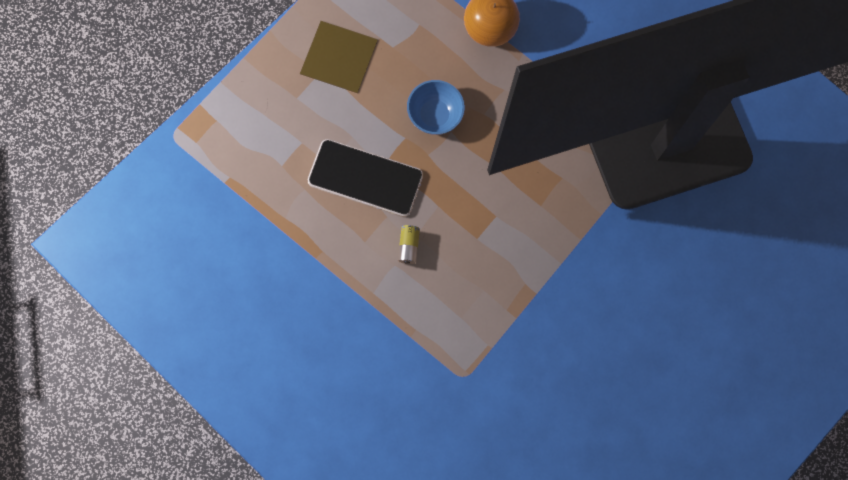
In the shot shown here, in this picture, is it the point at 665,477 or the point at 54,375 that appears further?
the point at 54,375

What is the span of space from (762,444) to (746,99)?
19.76 inches

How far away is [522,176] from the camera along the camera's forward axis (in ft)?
5.436

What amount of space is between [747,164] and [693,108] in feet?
0.798

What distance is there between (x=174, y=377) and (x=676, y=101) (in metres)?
0.765

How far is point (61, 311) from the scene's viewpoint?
2289mm

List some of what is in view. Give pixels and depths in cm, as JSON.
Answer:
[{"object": "bowl", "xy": [435, 107], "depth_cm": 167.4}, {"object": "battery", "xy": [408, 244], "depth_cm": 159.9}]

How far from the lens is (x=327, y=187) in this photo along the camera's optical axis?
1.634 metres

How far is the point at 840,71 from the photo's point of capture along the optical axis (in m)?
2.476

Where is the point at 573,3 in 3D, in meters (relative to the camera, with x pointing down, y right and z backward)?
(-0.354, 0.224, -1.727)

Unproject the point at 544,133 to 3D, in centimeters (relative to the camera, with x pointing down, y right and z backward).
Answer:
(-13.3, 15.0, -143.6)

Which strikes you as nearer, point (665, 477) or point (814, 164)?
point (665, 477)

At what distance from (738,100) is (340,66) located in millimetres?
587

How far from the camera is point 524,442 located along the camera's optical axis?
5.129ft

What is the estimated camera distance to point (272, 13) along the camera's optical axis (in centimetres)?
246.4

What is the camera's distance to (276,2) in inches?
97.25

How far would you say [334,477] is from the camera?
154.3cm

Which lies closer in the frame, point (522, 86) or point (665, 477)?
point (522, 86)
